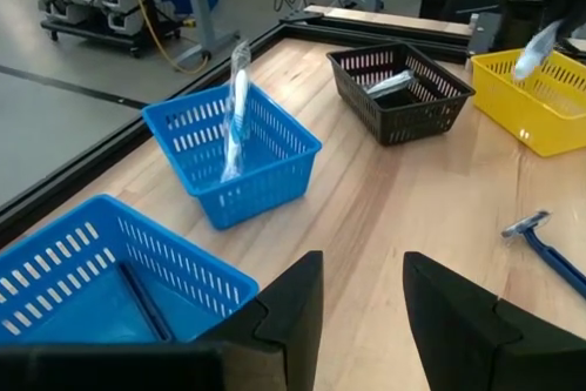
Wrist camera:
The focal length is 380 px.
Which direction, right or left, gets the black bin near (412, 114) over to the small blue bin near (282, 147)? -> left
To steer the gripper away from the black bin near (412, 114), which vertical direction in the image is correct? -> down
